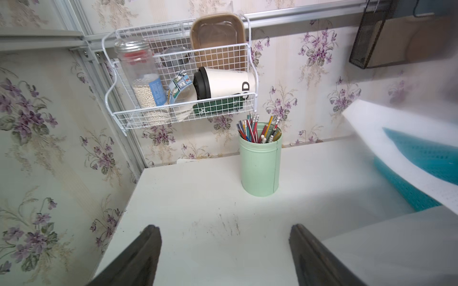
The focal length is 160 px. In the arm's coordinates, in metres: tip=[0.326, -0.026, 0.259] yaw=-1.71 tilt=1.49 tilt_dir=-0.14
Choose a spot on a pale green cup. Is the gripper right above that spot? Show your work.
Pale green cup: at (260, 156)
Spot straight below the gripper: below the image
Gap right in the image ≈ 0.066 m
Gap up in the image ≈ 0.235 m
Image right, in the arm's axes = (cos(yaw), sin(yaw)) = (cos(-1.71), sin(-1.71)) = (-0.139, -0.990)
Image up, in the arm's axes = (-sin(yaw), cos(yaw)) = (0.990, -0.139)
Move = gap right · image right + gap up · image up = 0.066 · (-0.139, -0.990) + 0.235 · (0.990, -0.139) = (0.223, -0.098) m
New position = tip + move = (0.326, -0.026) + (0.223, -0.098) = (0.549, -0.124) m
Distance to move = √(0.223² + (-0.098)²) = 0.244 m
Lined up (within 0.02 m)? 0.244 ≥ 0.02, so no
